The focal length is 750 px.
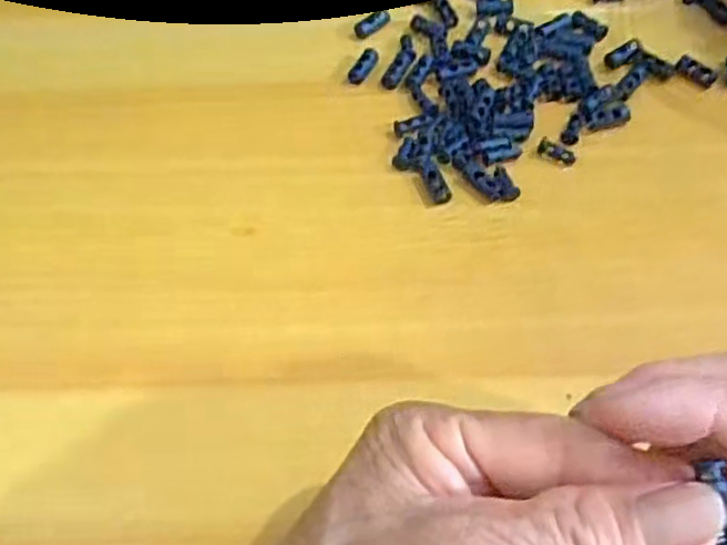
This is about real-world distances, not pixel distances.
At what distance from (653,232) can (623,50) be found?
101 mm

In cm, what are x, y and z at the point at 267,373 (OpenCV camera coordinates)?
(-3.5, 3.7, 27.2)

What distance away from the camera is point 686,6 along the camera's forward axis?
0.365 m

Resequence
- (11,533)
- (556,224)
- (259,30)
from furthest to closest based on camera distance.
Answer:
(259,30) → (556,224) → (11,533)

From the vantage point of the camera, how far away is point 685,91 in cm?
33.3

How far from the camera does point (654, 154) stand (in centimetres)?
31.7

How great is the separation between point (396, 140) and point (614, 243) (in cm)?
10.2

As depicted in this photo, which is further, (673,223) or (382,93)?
(382,93)

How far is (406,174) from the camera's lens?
0.316 meters

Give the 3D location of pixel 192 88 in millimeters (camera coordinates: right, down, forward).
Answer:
(-80, -87, 353)

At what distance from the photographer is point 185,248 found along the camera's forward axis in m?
0.302

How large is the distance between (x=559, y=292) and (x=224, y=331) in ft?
0.413

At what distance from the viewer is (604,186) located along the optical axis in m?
0.308

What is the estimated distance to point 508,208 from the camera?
11.88 inches

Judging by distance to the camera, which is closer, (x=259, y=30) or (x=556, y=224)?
(x=556, y=224)

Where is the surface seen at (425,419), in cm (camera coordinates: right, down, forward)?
(1.6, 3.8, 19.1)

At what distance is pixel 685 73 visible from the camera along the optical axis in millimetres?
338

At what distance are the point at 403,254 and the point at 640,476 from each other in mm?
143

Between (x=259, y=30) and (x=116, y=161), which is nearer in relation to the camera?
(x=116, y=161)

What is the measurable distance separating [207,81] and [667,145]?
0.690 ft

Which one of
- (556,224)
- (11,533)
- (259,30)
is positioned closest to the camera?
(11,533)

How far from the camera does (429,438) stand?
186 mm

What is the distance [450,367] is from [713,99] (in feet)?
0.590
